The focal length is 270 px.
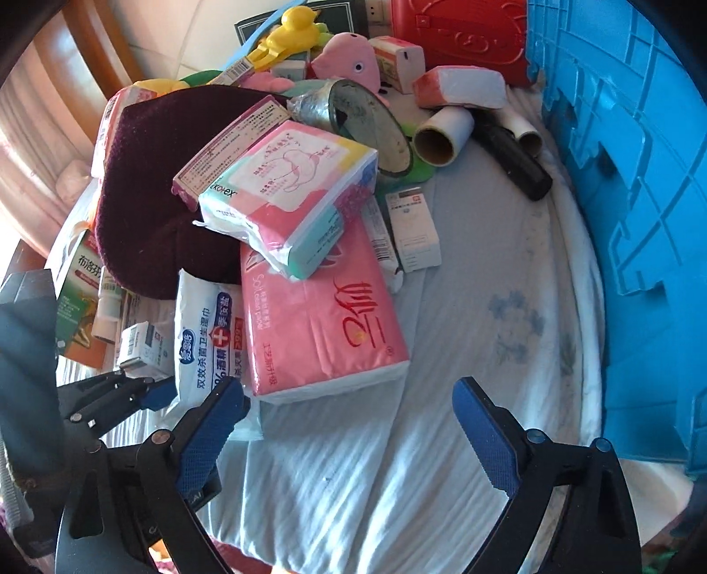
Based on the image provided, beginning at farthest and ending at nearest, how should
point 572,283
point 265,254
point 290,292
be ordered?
point 572,283, point 290,292, point 265,254

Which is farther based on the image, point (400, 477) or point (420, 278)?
point (420, 278)

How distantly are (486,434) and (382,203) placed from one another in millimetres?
189

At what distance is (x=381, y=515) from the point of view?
0.13 m

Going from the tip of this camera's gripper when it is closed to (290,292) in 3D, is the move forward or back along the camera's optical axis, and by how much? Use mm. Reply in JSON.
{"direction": "forward", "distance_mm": 20}

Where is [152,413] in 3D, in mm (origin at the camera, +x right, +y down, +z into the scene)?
(-169, 96, 177)

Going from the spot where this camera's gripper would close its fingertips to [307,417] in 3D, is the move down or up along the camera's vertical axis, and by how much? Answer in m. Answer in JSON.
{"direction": "down", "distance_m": 0.040}

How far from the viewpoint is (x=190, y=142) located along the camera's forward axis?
0.16 meters

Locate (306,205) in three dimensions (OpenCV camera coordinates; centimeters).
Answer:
(-1.9, -4.5, 12.2)

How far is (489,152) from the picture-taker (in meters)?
0.25

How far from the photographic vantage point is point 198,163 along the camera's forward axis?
0.492 feet

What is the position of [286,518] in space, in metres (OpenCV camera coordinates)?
(-0.042, 0.146, 0.138)

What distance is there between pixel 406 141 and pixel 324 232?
141 mm

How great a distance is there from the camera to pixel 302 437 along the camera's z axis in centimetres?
16.2

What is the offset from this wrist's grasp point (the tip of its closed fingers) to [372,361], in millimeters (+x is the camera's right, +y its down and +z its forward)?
(11, -7, 1)

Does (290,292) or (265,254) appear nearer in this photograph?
(265,254)

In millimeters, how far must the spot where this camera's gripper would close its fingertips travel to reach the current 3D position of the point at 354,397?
48

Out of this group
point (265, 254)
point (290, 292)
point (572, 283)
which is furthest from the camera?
point (572, 283)

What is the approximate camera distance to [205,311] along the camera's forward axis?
0.15 metres

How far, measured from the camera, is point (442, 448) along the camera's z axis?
14.7 cm

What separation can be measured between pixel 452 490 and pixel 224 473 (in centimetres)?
15.8

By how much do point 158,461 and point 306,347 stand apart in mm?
92

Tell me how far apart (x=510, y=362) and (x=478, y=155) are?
22.9cm

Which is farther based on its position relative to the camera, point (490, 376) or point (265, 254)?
point (490, 376)

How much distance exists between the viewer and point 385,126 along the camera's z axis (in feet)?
0.62

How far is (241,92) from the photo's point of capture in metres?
0.16

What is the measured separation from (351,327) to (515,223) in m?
0.19
